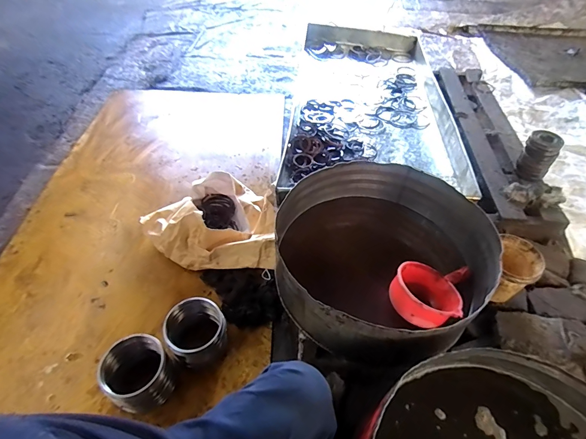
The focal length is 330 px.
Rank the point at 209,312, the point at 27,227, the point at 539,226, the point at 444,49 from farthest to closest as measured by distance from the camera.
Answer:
the point at 444,49 → the point at 27,227 → the point at 539,226 → the point at 209,312

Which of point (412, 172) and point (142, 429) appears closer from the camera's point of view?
point (142, 429)

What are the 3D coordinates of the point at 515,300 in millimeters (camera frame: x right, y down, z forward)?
(701, 258, 1069)

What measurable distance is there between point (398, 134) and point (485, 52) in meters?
1.295

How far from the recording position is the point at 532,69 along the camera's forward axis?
2.087 metres

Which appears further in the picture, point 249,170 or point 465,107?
point 465,107

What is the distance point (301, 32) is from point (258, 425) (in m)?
2.446

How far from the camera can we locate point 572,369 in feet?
3.198

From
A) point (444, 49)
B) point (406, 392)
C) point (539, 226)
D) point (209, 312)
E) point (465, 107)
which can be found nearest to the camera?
point (406, 392)

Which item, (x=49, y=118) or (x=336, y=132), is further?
(x=49, y=118)

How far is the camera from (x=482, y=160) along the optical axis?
1.412 m

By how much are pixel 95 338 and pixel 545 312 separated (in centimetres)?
142.3

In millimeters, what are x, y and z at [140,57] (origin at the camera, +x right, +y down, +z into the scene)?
(-953, -1011, 2083)

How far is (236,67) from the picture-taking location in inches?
80.44

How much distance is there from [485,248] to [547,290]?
42.1 centimetres

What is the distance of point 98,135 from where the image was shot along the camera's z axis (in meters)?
1.643

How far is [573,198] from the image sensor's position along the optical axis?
4.741 feet

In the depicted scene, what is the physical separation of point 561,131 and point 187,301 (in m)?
1.981

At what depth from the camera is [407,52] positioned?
200.5cm

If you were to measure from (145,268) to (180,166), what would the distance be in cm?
52.3

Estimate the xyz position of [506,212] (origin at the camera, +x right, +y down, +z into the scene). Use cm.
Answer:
(76.7, -2.5, 121.8)

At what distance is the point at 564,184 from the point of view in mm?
1510

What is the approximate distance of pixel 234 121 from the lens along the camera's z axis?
1723 millimetres
